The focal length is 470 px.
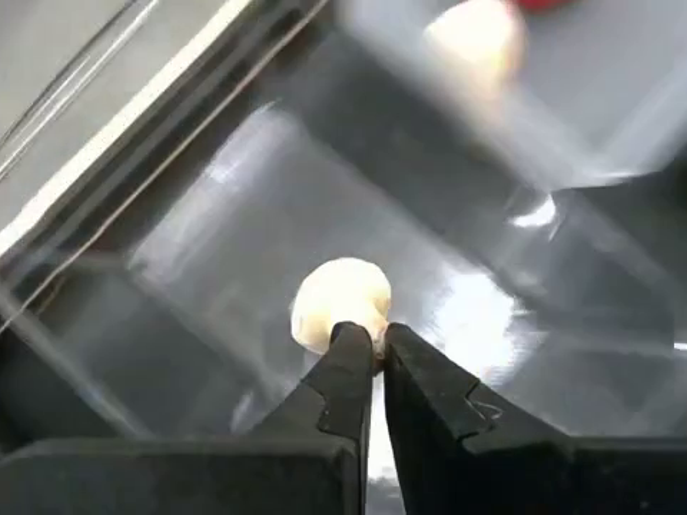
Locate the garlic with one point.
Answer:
(341, 303)

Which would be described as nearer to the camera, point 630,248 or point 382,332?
point 382,332

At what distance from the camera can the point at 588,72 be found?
274mm

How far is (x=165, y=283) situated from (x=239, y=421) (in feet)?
0.290

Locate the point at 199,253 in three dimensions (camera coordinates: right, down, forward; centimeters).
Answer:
(-8.3, -0.2, 26.4)

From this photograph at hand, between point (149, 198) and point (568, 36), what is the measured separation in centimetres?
26.4

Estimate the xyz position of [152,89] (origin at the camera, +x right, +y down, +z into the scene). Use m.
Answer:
(-0.106, -0.093, 0.255)

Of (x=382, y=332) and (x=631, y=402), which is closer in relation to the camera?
(x=382, y=332)

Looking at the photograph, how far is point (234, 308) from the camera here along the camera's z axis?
10.30 inches

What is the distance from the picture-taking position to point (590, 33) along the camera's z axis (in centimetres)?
27.6

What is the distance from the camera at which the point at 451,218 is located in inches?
10.48

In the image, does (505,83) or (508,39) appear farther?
(505,83)

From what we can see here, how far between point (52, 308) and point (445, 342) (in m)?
0.225

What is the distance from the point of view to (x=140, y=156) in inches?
10.12

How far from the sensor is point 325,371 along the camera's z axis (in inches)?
3.11

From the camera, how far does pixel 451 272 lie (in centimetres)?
26.2

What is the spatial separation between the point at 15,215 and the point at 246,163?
136 mm

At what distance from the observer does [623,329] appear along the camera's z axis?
0.260 m
